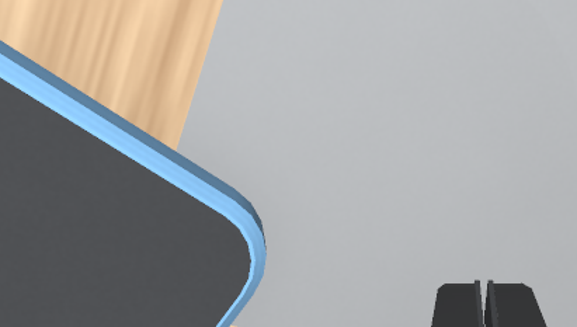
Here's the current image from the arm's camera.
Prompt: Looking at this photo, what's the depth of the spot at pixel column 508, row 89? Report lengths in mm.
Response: 111 millimetres from the camera.

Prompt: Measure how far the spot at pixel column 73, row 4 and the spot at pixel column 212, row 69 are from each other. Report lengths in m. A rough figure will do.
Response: Looks like 0.02 metres.

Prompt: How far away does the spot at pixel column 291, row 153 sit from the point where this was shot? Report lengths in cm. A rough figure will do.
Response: That's 11 centimetres.

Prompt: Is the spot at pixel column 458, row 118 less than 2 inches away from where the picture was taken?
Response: No.

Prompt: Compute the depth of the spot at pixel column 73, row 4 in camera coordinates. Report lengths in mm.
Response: 104 millimetres, roughly.

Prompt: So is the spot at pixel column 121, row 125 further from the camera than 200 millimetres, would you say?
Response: No.

